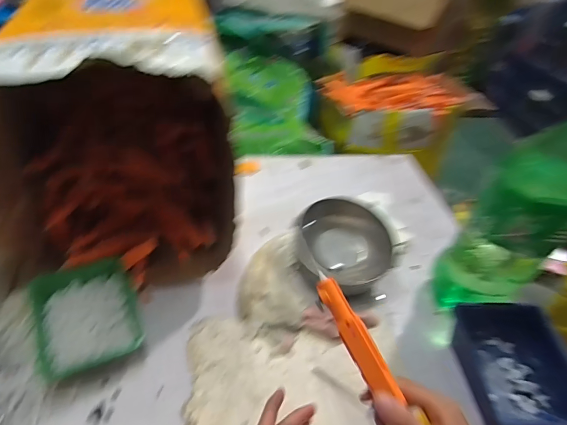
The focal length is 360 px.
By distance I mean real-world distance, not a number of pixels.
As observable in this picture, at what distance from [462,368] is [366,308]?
13.4cm

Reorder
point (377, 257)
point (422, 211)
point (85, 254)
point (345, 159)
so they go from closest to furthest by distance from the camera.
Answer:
point (85, 254) < point (377, 257) < point (422, 211) < point (345, 159)

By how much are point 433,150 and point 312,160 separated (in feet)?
1.073

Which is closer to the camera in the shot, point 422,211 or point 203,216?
point 203,216

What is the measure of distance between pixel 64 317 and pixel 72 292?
0.033 metres

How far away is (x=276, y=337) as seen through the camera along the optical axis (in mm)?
466

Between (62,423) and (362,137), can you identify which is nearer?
(62,423)

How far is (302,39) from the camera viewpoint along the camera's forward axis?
3.669 feet

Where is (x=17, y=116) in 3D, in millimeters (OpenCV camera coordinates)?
(-328, -119, 414)

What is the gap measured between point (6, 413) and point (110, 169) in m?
0.312

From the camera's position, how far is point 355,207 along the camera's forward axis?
0.543m

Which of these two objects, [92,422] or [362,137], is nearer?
[92,422]

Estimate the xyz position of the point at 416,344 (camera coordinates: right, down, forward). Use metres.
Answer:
(0.182, 0.182, 0.507)

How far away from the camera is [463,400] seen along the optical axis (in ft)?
1.484

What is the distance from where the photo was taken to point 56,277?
43.0 cm

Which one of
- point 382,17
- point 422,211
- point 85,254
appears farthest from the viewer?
point 382,17

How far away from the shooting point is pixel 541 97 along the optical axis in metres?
1.802

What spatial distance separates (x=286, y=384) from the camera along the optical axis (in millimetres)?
422

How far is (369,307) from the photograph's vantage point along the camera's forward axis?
0.530 m

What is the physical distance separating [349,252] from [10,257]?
18.37 inches

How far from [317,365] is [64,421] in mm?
288

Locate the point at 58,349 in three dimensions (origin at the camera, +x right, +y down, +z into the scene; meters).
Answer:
(-0.253, 0.154, 0.382)

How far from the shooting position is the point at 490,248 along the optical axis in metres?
0.438
